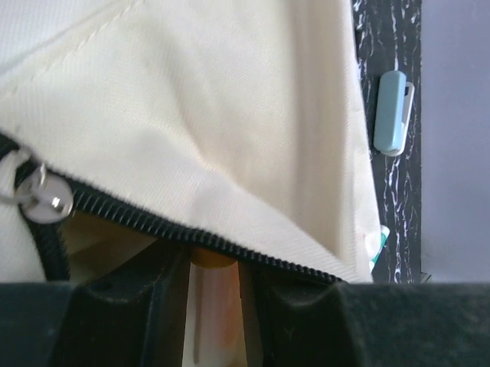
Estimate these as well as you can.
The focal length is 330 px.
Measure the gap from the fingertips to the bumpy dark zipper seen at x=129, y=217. 3.0 in
